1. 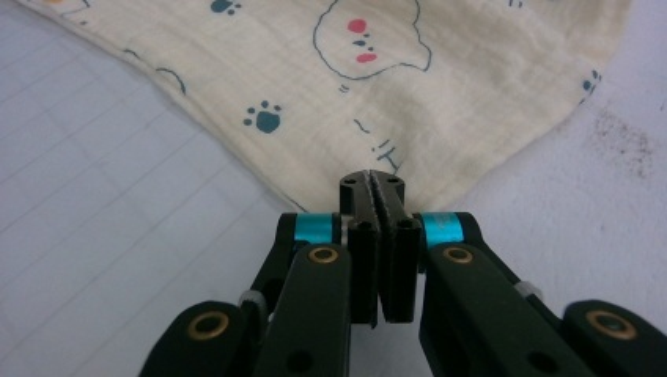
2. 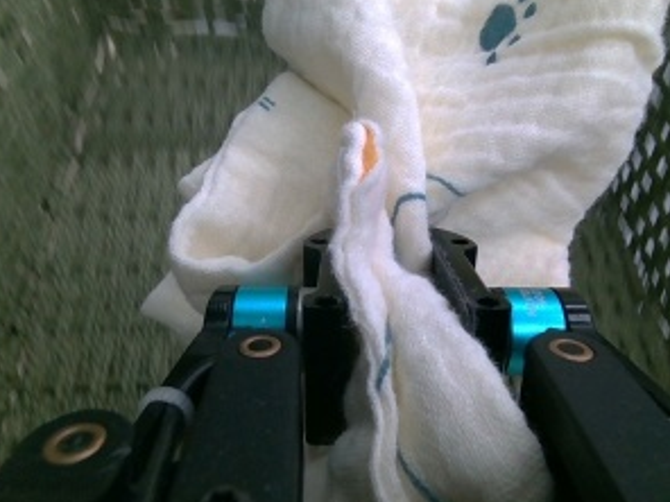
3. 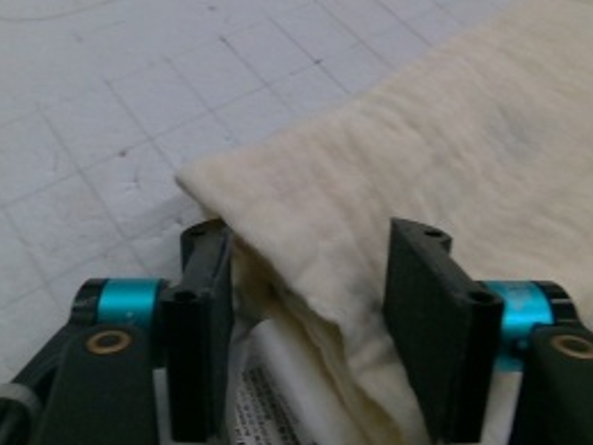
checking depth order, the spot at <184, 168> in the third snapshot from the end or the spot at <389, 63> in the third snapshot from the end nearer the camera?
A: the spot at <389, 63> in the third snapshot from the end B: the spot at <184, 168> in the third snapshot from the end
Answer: B
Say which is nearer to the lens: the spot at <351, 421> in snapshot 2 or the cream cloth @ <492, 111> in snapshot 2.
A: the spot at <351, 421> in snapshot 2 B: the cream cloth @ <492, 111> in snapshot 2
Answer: A
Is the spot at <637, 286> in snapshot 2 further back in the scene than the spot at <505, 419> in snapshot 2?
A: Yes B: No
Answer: A
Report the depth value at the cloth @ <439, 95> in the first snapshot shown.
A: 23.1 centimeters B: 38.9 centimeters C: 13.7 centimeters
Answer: C
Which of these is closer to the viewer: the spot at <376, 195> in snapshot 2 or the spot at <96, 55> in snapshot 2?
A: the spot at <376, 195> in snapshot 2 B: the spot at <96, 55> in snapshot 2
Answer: A
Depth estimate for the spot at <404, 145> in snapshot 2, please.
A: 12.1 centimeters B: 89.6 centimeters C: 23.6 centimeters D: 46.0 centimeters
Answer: A
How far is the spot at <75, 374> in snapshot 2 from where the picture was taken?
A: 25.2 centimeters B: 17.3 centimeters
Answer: B
